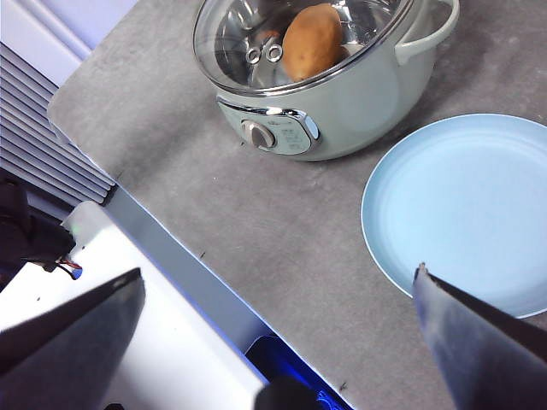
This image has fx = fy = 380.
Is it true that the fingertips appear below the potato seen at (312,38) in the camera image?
Yes.

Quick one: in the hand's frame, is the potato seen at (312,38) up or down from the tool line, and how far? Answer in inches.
It's 3.4 in up.

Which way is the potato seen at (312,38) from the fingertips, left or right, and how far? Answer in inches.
About 1.4 in to the right.

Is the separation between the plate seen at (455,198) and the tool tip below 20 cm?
No.

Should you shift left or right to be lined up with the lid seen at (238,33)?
Left, that's it.

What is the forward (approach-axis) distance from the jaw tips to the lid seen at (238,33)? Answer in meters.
Approx. 0.391 m.

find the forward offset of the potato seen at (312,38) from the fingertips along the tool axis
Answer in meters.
0.324 m ahead.

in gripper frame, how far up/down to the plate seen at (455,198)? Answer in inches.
Move 2.3 in down.

